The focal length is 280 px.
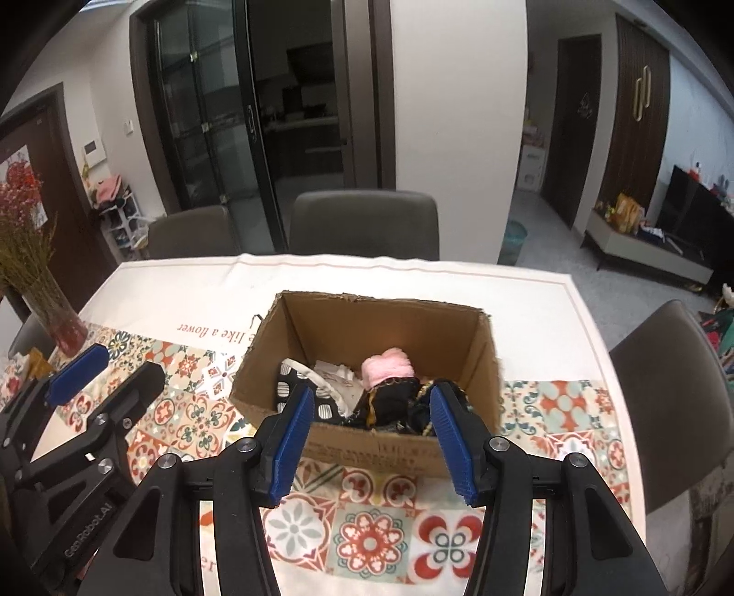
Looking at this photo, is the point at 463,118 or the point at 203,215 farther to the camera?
the point at 463,118

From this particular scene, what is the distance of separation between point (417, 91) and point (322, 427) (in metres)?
1.302

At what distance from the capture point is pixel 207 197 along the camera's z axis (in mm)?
1541

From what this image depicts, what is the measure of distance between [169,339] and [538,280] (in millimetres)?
805

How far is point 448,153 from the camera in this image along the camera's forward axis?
112.3 cm

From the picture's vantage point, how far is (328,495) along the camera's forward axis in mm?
289

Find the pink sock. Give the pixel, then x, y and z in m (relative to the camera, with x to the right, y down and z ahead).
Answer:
(388, 366), at (0.019, 0.057, 0.314)

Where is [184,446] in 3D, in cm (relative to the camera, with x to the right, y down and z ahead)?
(-28.0, 19.6, 32.3)

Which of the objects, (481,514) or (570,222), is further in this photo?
(570,222)

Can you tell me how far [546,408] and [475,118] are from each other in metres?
1.211

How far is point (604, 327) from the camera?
4.439ft

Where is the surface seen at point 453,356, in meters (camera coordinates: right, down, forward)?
(0.104, 0.051, 0.343)

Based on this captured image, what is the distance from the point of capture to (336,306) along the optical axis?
12.45 inches

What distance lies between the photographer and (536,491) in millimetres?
61

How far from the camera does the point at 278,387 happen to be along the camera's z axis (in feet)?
1.008

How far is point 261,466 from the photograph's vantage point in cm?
7.0

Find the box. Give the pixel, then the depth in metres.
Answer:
(367, 412), 0.304 metres

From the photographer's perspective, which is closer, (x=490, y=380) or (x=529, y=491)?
(x=529, y=491)

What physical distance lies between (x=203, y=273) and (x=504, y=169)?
131.7 cm
